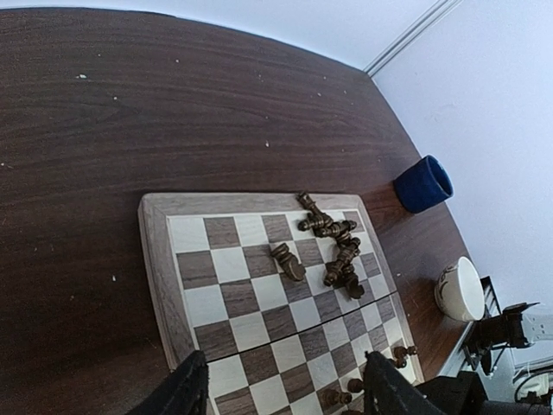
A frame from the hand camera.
Find out if the spot at pixel (390,335) is farther than 60 centimeters from the camera
A: Yes
B: No
-> B
What's the spatial distance between the spot at pixel (454,149) and the spot at pixel (113,179)?
A: 47.9 centimeters
B: 29.4 centimeters
C: 18.1 centimeters
D: 77.9 centimeters
-> D
Who is nearer to the camera, the spot at pixel (113,179) or the spot at pixel (281,18)?
A: the spot at pixel (281,18)
B: the spot at pixel (113,179)
-> B
depth of the spot at pixel (241,170)
A: 33.0 centimeters
B: 56.4 centimeters
C: 11.3 centimeters
D: 19.3 centimeters
-> A
Tell me how far into the scene the spot at pixel (534,285) sits, measured from the camera.
A: 318.4 centimeters
B: 177.3 centimeters
C: 55.0 centimeters
D: 98.8 centimeters
-> C
Between the spot at pixel (281,18) and the spot at pixel (534,285), how far is it?
A: 89.1 centimeters
B: 21.6 centimeters
C: 43.9 centimeters
-> A
